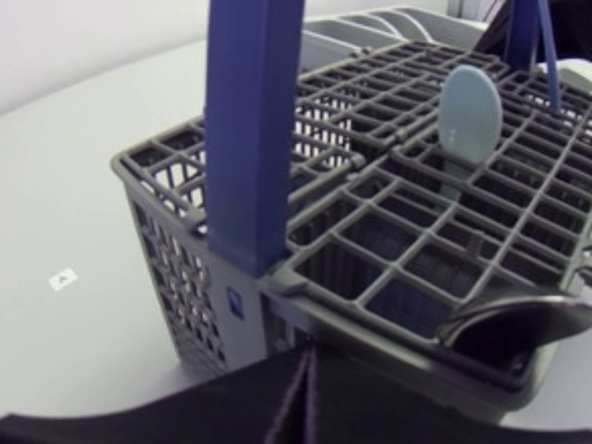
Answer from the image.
The surface at <526, 124> has a depth from the camera of 6.8 in.
Taking depth into account, the surface at <374, 217> and the surface at <313, 96> are 3.1 in apart.
The surface at <15, 138> sits 17.5 in from the camera.
The scene depth at the surface at <374, 217> is 5.1 in.
Of the surface at <262, 165> and the surface at <104, 63>, the one sitting further away is the surface at <104, 63>.
The surface at <410, 94> has a depth from the camera of 7.7 in.
